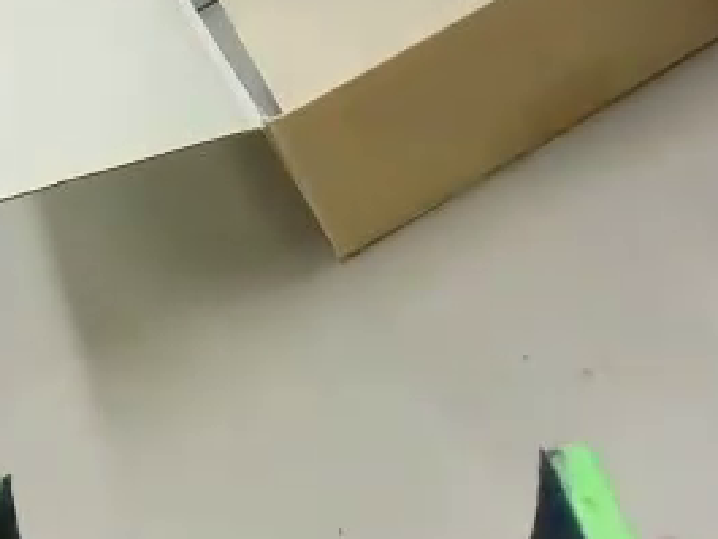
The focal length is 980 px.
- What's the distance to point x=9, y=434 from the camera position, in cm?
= 45.5
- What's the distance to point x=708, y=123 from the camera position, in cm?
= 43.1
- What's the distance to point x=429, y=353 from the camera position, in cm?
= 41.3
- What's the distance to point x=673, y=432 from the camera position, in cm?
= 36.3
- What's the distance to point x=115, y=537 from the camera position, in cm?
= 40.8
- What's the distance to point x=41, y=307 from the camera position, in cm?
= 49.3
